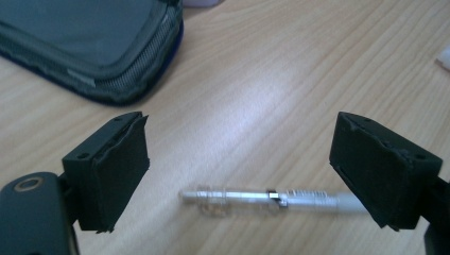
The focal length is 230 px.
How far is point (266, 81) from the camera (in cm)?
18.9
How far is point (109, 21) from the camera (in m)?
0.193
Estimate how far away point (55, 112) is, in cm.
17.2
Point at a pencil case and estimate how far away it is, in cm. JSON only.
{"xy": [99, 45], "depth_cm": 18.2}
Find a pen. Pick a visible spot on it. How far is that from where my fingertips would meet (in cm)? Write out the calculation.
Where the fingertips would meet: pixel (245, 131), depth ≈ 11.2 cm
Pen: pixel (221, 202), depth ≈ 14.0 cm
Ahead = object depth - fingertip depth = 14.0 - 11.2 = 2.8 cm
Right of the fingertips ≈ -1.2 cm
Down from the fingertips ≈ 4.3 cm
Straight-line distance = √(ahead² + right² + down²) = √(2.8² + (-1.2)² + 4.3²) = 5.3 cm
